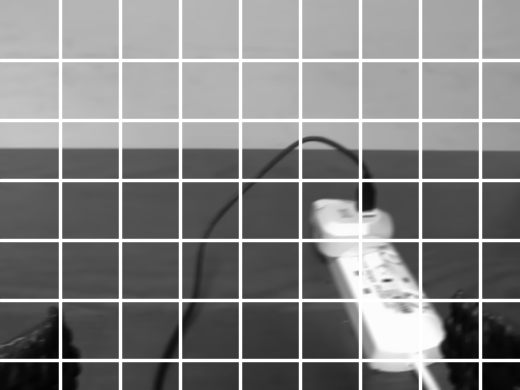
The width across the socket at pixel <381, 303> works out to 6.4 centimeters.
